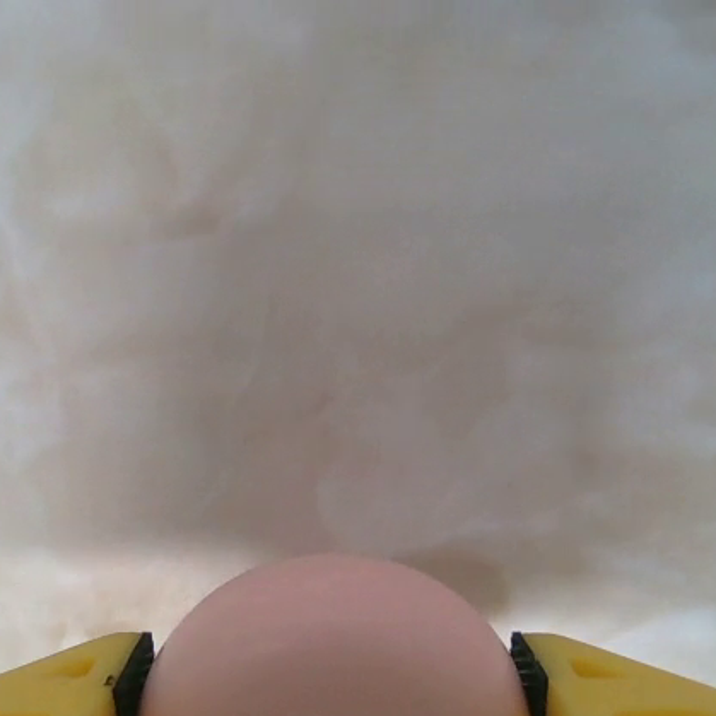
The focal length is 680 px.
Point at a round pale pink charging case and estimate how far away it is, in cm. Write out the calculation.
Pixel: (332, 687)
Opposite edges: (146, 687), (520, 687)
Span in the image = 520 - 146 = 374 px
Physical span ≈ 4.3 cm
Depth = focal length × physical span / span in the image = 680 × 4.3 / 374 = 7.8 cm
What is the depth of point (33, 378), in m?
0.117
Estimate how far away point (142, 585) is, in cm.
12.1
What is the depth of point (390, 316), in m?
0.108
